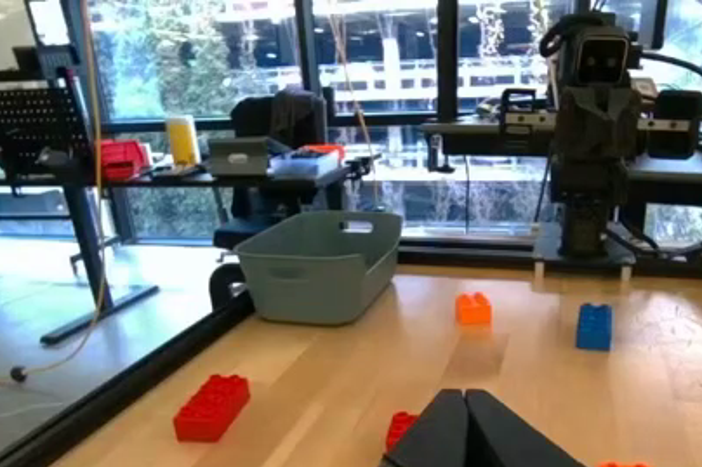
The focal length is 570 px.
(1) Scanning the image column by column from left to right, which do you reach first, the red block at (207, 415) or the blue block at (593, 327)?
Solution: The red block.
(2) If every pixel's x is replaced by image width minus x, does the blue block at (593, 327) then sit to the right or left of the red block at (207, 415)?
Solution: Left.
